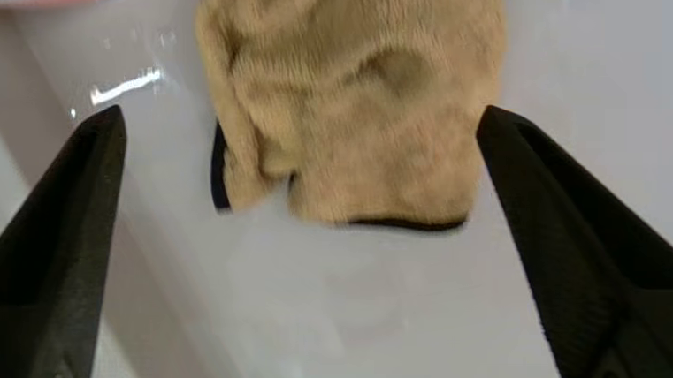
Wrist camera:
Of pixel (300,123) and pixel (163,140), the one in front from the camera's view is pixel (300,123).
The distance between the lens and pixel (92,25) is 9.5 inches.
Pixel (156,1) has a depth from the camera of 9.5 inches.
